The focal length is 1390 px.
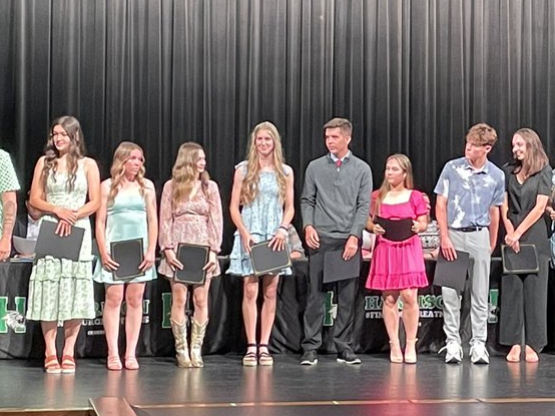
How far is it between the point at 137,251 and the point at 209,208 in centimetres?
60

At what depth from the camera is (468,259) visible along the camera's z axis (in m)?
9.24

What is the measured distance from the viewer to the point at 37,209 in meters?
8.71

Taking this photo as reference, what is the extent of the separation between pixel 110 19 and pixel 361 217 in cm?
350

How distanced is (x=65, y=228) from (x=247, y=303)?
136cm

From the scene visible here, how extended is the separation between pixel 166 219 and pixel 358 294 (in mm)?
1705

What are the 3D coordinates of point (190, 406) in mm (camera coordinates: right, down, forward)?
(-433, 999, 7069)

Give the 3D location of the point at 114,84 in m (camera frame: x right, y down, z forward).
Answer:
(-1.36, -1.03, 11.76)

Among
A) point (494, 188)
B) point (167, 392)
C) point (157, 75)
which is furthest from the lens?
point (157, 75)

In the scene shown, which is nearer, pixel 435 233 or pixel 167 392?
pixel 167 392

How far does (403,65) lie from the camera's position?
12252mm

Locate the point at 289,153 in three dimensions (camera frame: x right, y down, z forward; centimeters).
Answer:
(10, -47, 1204)

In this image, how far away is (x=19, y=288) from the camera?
983 cm

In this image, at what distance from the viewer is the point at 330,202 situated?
9304 mm

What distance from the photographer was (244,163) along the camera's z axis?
9.30 metres

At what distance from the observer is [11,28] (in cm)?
1149

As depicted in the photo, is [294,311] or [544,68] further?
[544,68]

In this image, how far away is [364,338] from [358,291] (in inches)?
16.8

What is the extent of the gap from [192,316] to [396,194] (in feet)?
5.18

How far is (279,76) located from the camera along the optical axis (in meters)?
12.0

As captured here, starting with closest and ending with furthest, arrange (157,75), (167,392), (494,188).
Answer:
(167,392) → (494,188) → (157,75)

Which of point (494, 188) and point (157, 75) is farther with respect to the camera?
point (157, 75)

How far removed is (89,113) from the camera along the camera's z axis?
38.4 feet
